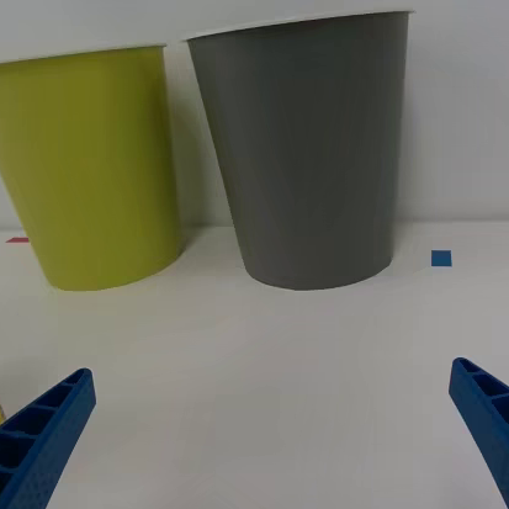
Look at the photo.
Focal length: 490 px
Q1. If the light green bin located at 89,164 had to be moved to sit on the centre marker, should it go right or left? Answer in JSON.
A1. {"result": "right"}

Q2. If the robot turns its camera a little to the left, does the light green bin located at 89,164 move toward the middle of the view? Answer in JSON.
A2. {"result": "yes"}

